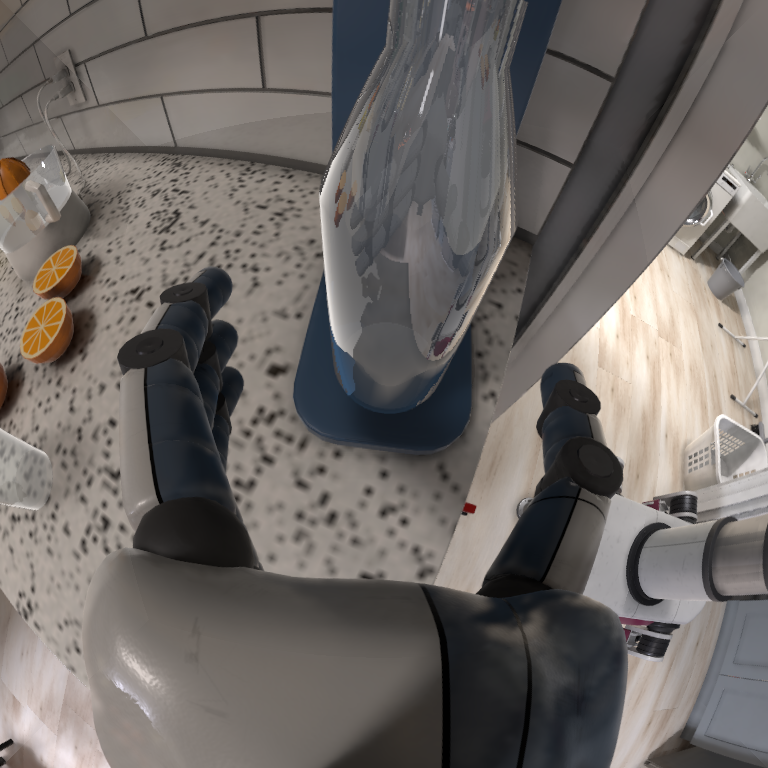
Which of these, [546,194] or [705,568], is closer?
[546,194]

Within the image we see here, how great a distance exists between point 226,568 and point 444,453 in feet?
0.791

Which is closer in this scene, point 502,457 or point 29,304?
point 29,304

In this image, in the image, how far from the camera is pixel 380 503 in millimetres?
246

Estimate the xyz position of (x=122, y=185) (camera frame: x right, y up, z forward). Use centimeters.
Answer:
(-43.7, 33.2, 39.9)

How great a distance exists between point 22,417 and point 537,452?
1.415 m

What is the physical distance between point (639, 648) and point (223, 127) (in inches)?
54.97

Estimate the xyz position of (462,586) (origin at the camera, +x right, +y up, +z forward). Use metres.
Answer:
(0.262, -0.676, 1.009)

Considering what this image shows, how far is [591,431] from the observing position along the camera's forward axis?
96 mm

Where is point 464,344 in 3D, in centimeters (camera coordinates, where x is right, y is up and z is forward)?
(6.8, 3.3, 28.7)

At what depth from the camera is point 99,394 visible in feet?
0.845

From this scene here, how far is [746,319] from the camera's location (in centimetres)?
175.4

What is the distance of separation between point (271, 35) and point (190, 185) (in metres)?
0.244

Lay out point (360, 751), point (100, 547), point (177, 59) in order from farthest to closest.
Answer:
1. point (177, 59)
2. point (100, 547)
3. point (360, 751)

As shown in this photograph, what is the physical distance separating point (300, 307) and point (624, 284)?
376 mm

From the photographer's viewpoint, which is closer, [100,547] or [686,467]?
[100,547]

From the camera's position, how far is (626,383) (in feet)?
4.578

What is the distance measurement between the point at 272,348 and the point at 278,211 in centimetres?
19.4

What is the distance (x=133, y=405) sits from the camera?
5.4cm

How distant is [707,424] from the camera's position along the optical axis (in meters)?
1.347

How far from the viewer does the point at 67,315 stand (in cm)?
25.2

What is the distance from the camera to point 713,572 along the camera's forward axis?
0.339 metres

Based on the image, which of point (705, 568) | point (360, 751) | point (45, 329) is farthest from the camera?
point (705, 568)
